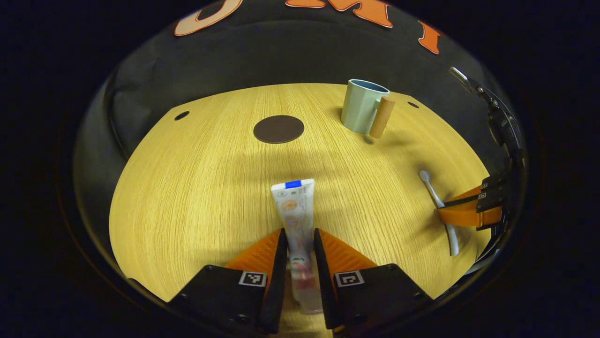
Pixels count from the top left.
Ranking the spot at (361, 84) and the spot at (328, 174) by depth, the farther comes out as the spot at (361, 84).
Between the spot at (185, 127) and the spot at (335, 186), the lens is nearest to the spot at (335, 186).
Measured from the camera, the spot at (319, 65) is 39 centimetres away.
